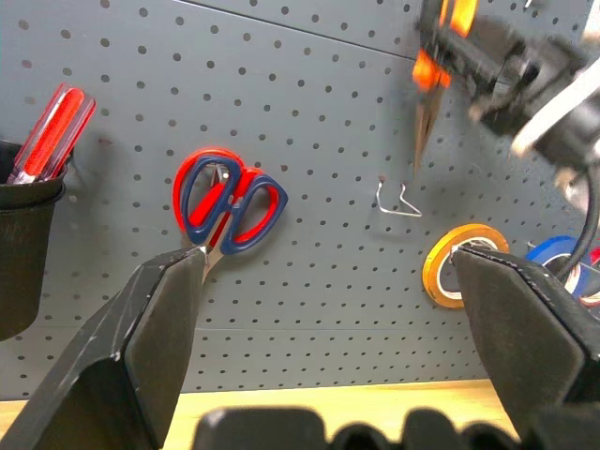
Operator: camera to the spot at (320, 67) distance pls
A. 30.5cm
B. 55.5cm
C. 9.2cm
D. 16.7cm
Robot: A
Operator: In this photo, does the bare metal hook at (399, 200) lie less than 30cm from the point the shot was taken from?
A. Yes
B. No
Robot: B
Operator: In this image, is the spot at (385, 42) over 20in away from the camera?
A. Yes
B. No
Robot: B
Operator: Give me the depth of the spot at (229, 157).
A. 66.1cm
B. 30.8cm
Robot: B
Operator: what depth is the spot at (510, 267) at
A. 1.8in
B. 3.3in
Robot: B
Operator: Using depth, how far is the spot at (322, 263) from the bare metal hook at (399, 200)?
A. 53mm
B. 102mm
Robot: B
